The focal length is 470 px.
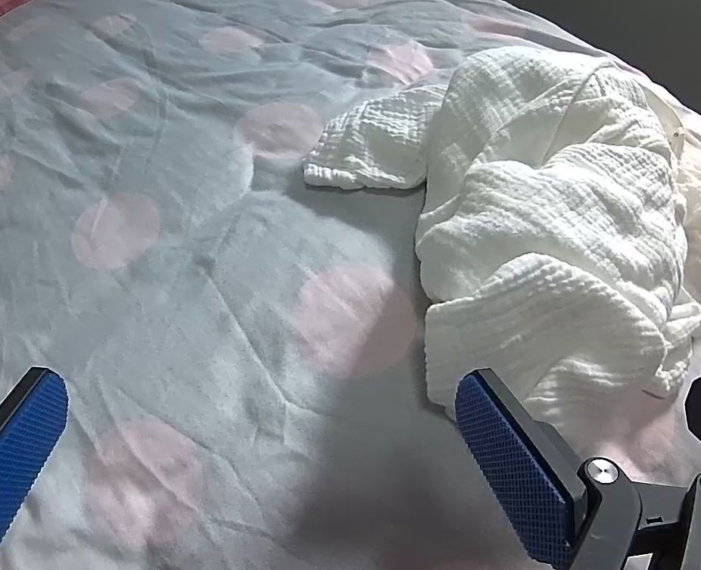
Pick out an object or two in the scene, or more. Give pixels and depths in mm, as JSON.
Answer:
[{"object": "garment", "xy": [549, 238], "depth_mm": 213}]

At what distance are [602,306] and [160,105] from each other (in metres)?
0.389

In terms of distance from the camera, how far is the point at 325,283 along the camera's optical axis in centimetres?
28.5

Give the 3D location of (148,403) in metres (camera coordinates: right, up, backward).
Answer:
(-0.111, -0.070, -0.241)

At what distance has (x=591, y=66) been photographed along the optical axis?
0.291m

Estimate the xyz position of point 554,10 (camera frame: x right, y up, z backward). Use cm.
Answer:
(63.6, 75.3, -108.7)

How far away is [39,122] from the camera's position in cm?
37.5

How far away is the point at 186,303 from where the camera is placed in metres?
0.276

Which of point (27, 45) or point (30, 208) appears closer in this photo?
point (30, 208)

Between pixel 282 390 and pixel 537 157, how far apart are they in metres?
0.208

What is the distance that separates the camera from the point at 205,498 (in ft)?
0.711

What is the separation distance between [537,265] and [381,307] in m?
0.103

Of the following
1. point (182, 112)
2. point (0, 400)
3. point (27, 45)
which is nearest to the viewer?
point (0, 400)

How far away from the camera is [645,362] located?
198 mm

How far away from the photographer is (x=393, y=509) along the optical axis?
0.716 feet

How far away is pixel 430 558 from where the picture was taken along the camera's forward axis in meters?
0.206

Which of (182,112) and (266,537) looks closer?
(266,537)
